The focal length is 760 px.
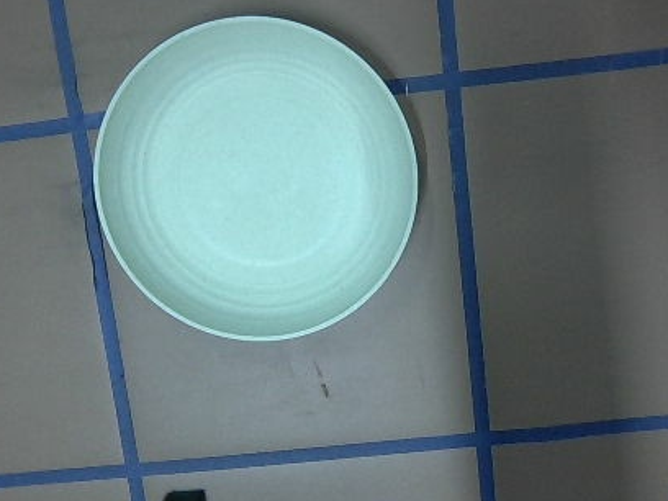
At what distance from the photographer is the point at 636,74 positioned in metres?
0.460

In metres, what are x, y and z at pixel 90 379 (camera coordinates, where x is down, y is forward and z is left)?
(0.087, 0.528, 0.165)

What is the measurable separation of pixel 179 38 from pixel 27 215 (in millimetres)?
161

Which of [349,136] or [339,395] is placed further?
[339,395]

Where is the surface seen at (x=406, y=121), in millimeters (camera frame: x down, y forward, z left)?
(-82, 478, -46)

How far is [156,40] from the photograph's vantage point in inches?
19.01

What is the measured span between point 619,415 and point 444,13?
0.288 m

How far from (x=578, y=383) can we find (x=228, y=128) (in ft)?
0.934

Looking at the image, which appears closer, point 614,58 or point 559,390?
point 614,58

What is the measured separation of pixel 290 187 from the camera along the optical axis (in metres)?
0.489

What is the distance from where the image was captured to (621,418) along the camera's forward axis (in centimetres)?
50.1

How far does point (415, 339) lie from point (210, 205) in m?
0.161

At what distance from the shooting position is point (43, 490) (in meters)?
0.547

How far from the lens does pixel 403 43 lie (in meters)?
0.470

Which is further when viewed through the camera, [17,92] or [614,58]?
[17,92]

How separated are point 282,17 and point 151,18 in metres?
0.083

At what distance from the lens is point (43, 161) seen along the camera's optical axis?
50.4cm

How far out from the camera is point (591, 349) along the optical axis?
1.621 feet

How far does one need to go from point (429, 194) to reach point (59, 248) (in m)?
0.247

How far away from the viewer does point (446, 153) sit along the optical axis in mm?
479

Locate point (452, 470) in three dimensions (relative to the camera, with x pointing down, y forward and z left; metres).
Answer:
(0.150, 0.518, -0.081)
